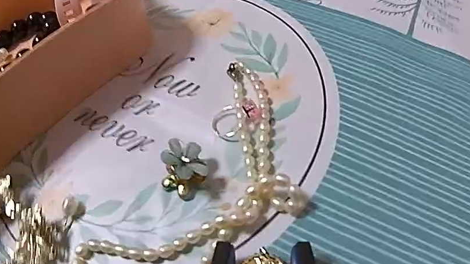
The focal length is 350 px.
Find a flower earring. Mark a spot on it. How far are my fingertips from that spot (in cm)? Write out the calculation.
Where the fingertips would meet: at (265, 256), depth ≈ 12.9 cm
Flower earring: at (188, 170), depth ≈ 13.8 cm
Ahead = object depth - fingertip depth = 13.8 - 12.9 = 0.9 cm
Right of the fingertips ≈ -3.0 cm
Down from the fingertips ≈ -3.2 cm
Distance = √(ahead² + right² + down²) = √(0.9² + (-3.0)² + (-3.2)²) = 4.5 cm
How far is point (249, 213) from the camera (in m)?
0.136
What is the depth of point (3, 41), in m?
0.204
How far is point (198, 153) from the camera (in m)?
0.150
